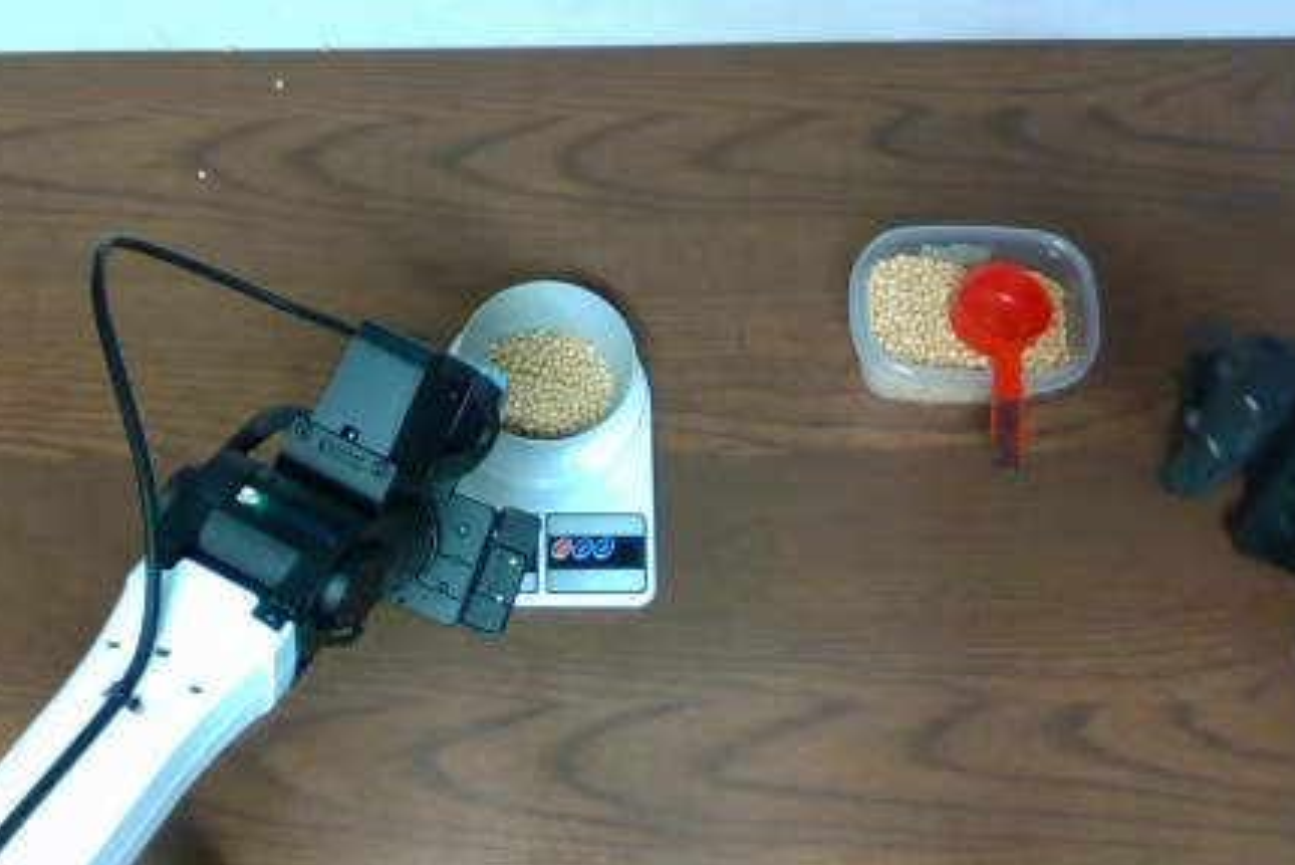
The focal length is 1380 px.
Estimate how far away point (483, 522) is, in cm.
68.3
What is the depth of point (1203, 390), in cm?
54.9
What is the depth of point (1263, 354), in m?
0.488
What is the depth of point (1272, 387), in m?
0.488
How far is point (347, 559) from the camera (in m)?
0.528
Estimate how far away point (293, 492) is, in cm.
53.0
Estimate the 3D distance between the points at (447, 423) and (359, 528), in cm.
8.9
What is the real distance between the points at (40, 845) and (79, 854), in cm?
1.3
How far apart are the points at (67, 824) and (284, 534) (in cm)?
13.3
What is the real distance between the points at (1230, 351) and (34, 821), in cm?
47.5
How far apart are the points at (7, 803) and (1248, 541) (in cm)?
44.6
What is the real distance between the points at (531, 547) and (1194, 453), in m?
0.307
